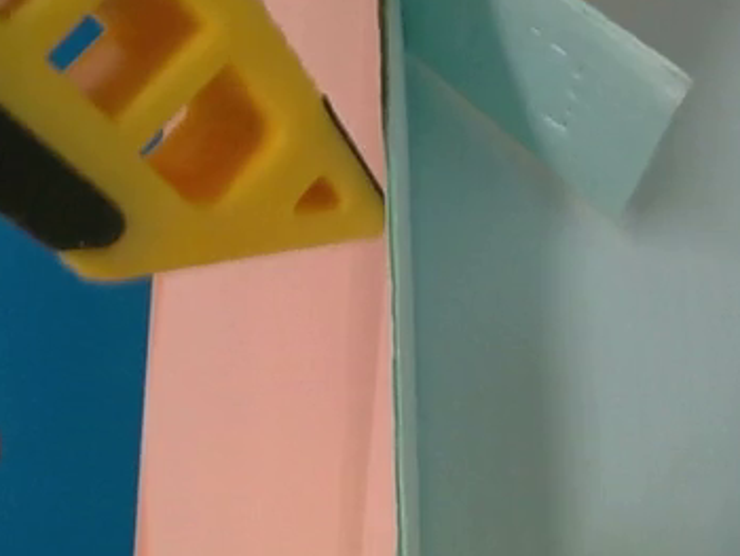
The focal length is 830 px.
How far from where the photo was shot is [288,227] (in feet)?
0.267

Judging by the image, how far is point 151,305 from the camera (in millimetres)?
454

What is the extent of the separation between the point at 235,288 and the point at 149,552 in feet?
0.503

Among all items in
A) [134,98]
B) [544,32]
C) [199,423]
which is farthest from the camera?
[199,423]

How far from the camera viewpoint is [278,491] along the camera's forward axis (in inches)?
18.70

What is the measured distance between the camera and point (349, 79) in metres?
0.486

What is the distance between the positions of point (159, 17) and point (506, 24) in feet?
0.183

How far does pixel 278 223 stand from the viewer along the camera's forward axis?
0.261 feet

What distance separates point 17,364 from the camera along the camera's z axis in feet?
1.426

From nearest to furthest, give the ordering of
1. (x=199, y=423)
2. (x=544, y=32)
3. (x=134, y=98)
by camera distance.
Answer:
1. (x=134, y=98)
2. (x=544, y=32)
3. (x=199, y=423)

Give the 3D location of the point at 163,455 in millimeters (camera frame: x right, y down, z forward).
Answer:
(-113, 98, 457)

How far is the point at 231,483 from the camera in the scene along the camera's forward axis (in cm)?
46.7

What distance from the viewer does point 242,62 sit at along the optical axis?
0.066m

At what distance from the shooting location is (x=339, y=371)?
485 millimetres

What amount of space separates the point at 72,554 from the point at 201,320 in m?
0.143

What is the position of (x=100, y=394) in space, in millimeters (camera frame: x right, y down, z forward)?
(-144, 62, 447)

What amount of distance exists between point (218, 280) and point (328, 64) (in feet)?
0.453

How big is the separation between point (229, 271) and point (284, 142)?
0.401m

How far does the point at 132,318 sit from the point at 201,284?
4.1 cm

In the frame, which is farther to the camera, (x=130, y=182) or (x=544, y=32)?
(x=544, y=32)

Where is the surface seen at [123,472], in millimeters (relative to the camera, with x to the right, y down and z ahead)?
(-134, 106, 450)

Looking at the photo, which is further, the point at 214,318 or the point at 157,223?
the point at 214,318
